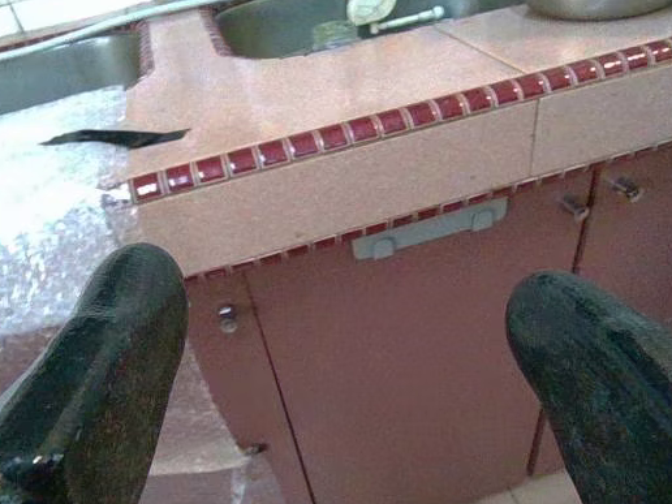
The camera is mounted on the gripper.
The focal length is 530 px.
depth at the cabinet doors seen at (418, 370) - 57.9 centimeters
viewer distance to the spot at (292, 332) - 48.6 centimeters
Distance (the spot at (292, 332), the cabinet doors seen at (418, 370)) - 17.1 centimeters
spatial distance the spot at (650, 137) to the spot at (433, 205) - 17.5 centimeters
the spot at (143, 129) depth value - 37.1 centimeters
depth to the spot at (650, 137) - 39.7 centimeters
